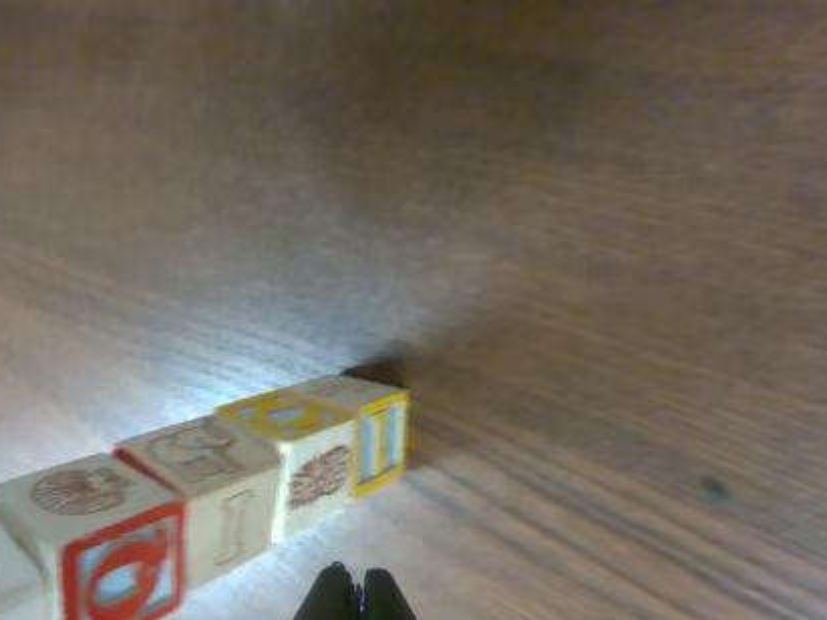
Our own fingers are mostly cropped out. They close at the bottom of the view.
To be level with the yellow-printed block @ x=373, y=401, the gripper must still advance 10.6 cm.
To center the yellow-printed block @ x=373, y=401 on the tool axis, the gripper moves 0.6 cm right and 2.4 cm down.
